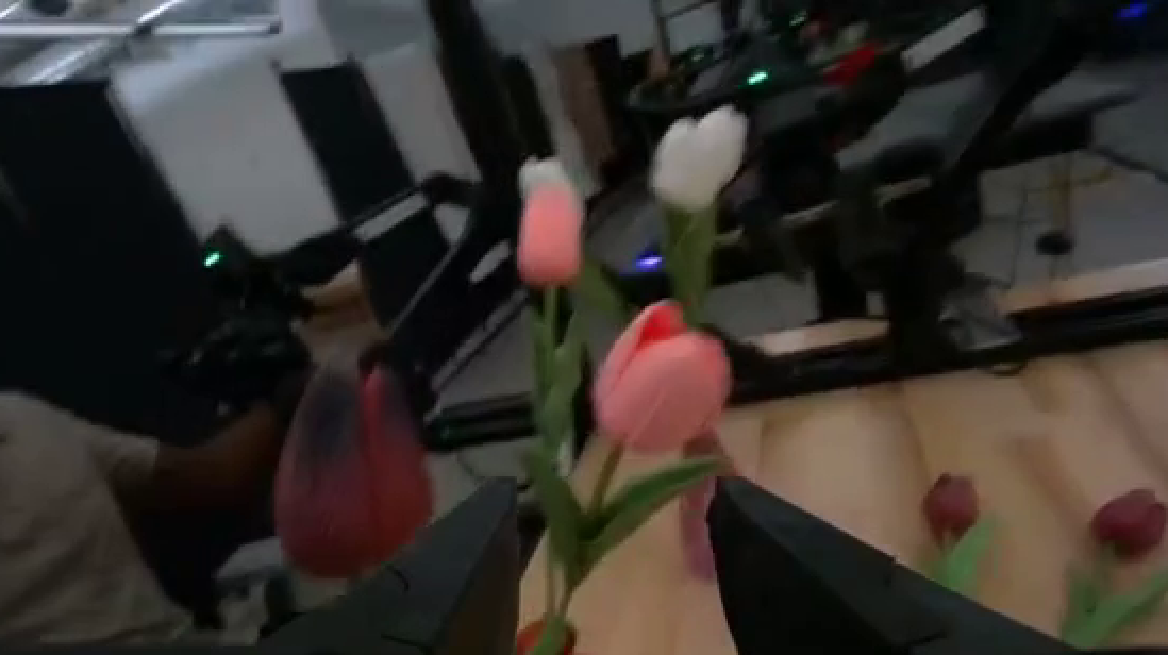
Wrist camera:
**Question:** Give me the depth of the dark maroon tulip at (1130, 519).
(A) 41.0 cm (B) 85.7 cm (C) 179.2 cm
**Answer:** A

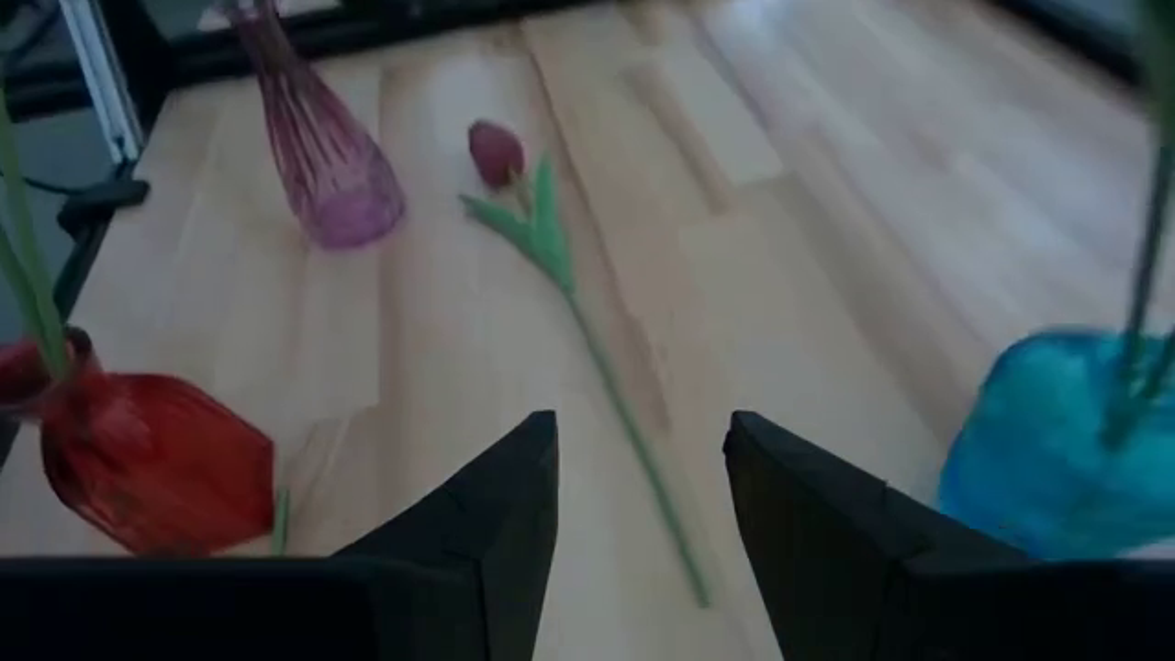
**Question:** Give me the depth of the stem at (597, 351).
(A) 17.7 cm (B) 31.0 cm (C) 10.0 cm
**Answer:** B

